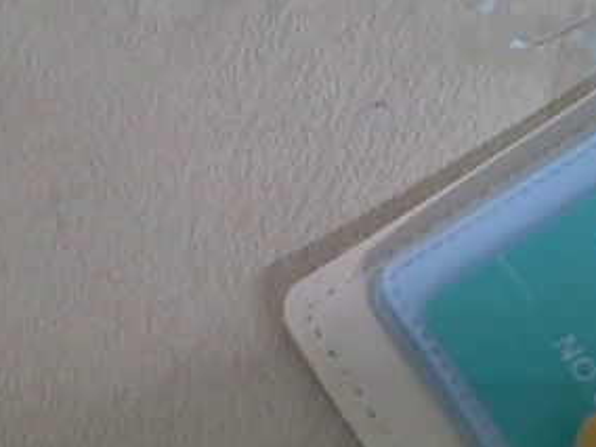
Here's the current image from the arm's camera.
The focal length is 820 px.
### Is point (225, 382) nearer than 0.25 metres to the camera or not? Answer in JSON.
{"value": true}

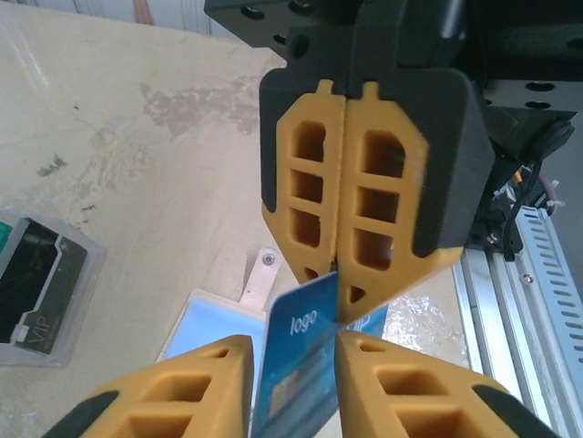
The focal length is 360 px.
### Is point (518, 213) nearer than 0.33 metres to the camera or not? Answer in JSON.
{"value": false}

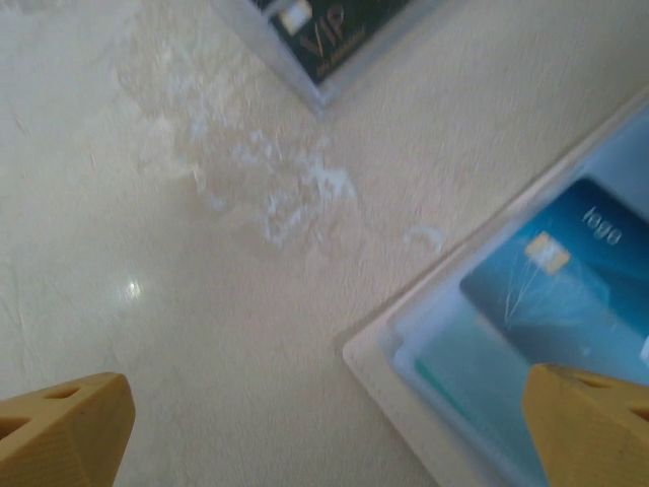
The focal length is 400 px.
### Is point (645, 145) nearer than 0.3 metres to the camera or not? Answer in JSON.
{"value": true}

